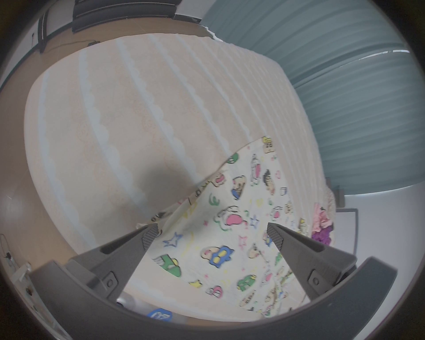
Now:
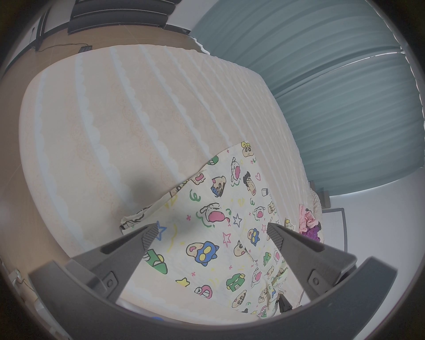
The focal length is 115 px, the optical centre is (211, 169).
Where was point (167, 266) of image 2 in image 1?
[181, 269]
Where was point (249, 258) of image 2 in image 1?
[262, 260]
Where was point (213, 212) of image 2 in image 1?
[231, 215]
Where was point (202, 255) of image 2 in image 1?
[217, 258]
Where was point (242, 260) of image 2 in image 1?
[255, 262]
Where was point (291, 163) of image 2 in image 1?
[310, 159]
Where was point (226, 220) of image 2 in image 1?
[243, 223]
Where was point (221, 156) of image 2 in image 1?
[242, 153]
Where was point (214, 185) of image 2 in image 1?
[234, 187]
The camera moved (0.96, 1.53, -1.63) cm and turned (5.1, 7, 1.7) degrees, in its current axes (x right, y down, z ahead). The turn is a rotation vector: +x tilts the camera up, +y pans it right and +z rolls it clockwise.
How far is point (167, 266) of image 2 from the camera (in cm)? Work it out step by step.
Same point in image 1: (181, 269)
Lens distortion: too large to triangulate
Estimated depth ≈ 11.8 cm
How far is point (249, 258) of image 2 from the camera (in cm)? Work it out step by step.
Same point in image 1: (262, 260)
Lens distortion: too large to triangulate
Estimated depth ≈ 20.6 cm
